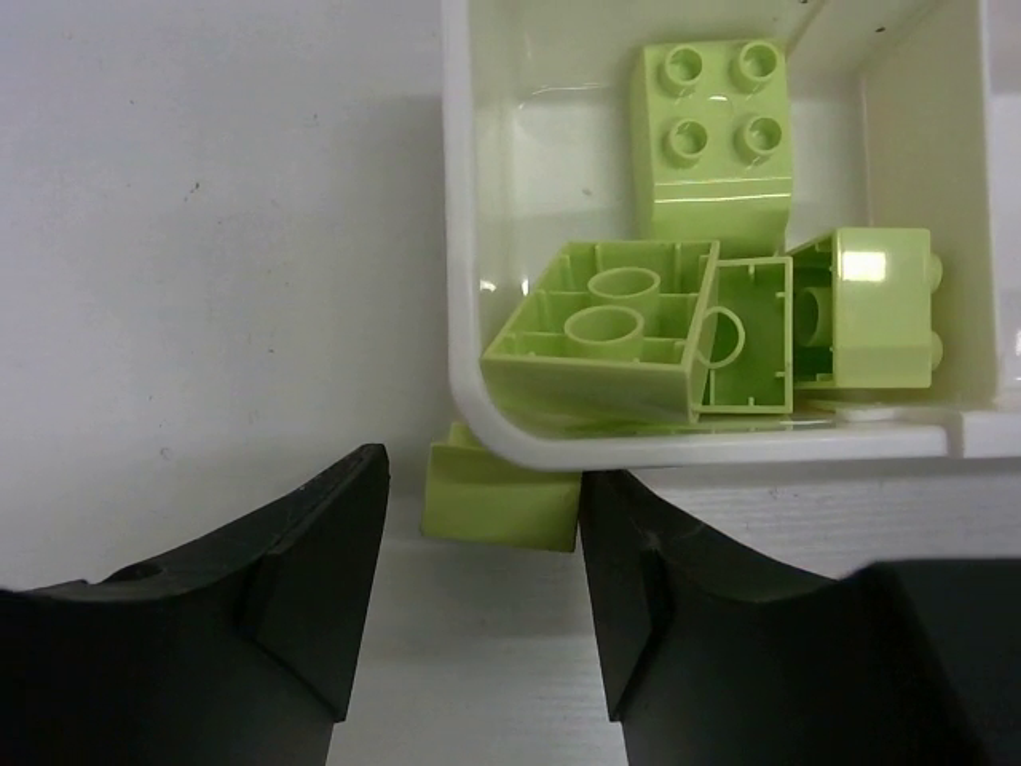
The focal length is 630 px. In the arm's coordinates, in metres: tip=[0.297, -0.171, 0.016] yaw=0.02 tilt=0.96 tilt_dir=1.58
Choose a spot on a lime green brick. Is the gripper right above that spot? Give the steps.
Lime green brick: at (710, 104)
Going straight down, the gripper lands at: (490, 459)
Error right in the picture ≈ 0.050 m
Error up in the picture ≈ 0.078 m
Picture right, in the arm's axes = (cos(yaw), sin(yaw)) = (cos(0.02), sin(0.02)) = (1.000, 0.020)
Picture up, in the arm's axes = (-sin(yaw), cos(yaw)) = (-0.020, 1.000)
Move = error right × picture right + error up × picture up = 0.050 × (1.000, 0.020) + 0.078 × (-0.020, 1.000) = (0.048, 0.079) m
New position = tip + move = (0.297, -0.171) + (0.048, 0.079) = (0.345, -0.092) m
Length of the move = √(0.048² + 0.079²) = 0.092 m
Lined up (within 0.02 m)? 0.092 ≥ 0.02, so no
